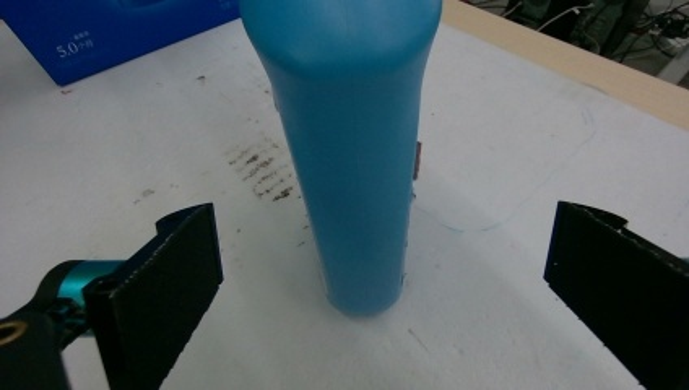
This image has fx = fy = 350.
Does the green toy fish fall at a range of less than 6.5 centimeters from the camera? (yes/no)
This image doesn't seem to have a green toy fish in it.
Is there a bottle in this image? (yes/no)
yes
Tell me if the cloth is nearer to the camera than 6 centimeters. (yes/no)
I can't tell, because I don't see any cloth.
